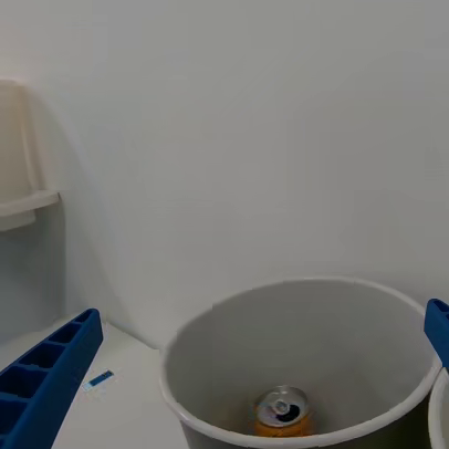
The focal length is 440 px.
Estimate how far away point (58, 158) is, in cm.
80.3
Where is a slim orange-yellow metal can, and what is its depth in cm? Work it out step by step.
Position in the image: (279, 413)
Edge pixels: (254, 411), (309, 411)
Apparent size = 309 - 254 = 55 px
Real size ~ 5.0 cm
Depth = focal length * real size / apparent size = 440 * 5.0 / 55 = 40.0 cm
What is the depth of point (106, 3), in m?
0.60
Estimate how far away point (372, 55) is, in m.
0.38
